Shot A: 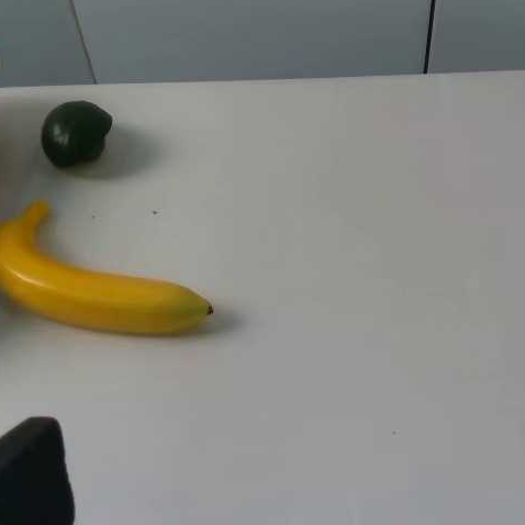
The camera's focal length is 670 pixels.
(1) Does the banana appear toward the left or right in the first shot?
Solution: left
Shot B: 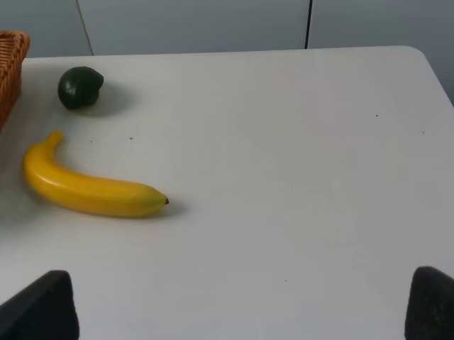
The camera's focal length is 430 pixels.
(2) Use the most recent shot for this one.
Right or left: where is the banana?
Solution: left
